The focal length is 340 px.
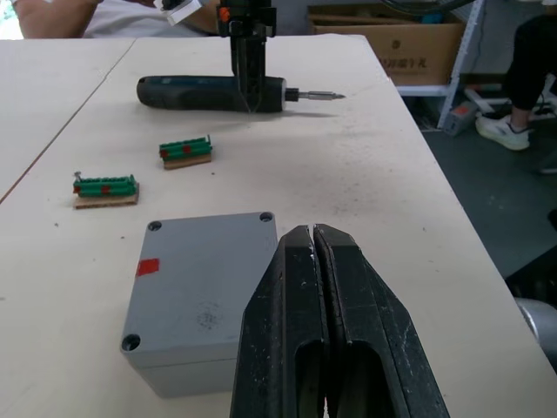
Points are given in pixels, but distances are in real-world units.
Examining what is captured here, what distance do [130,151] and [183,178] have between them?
75 mm

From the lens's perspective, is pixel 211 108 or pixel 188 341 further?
pixel 211 108

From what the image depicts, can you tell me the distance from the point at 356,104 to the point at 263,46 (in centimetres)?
13.7

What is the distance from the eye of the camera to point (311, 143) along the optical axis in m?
0.351

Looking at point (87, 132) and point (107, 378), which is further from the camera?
point (87, 132)

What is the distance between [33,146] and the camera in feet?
1.137

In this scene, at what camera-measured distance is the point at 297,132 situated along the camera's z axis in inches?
14.34

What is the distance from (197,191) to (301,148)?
0.113 metres

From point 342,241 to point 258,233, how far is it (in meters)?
0.110

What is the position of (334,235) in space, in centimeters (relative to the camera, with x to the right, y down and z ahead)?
(1.3, 0.6, 8.1)

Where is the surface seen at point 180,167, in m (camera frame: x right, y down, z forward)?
(-0.091, -0.038, 0.321)

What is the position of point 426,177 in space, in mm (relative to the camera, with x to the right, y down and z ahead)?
(136, -28, 311)

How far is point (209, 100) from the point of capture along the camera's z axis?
0.383m

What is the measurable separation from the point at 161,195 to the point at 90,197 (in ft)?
0.190

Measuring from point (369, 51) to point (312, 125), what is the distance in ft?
0.856

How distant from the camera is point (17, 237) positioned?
10.14 inches

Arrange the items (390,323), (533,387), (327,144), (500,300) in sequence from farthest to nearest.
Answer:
(327,144)
(500,300)
(533,387)
(390,323)

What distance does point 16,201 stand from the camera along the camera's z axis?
0.939ft

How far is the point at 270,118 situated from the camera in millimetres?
385

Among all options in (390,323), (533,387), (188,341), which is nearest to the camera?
(390,323)

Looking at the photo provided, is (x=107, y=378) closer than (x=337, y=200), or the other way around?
(x=107, y=378)

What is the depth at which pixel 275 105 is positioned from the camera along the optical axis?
15.03 inches

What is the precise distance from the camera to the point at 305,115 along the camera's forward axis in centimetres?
39.1
